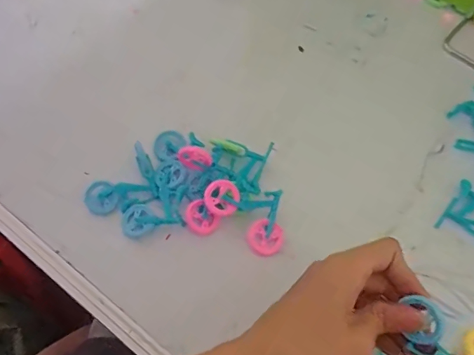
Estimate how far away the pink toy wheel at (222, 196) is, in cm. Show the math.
Edges: (221, 179), (221, 218)
True size ≈ 3.2 cm
Apparent size = 218 − 179 = 39 px
Focal length ≈ 430 px
Distance from the camera = focal length × true size / apparent size = 430 × 3.2 / 39 = 35.3 cm
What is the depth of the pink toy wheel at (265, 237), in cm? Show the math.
Edges: (264, 218), (264, 257)
True size ≈ 3.2 cm
Apparent size = 257 − 218 = 39 px
Distance from the camera = focal length × true size / apparent size = 430 × 3.2 / 39 = 35.3 cm
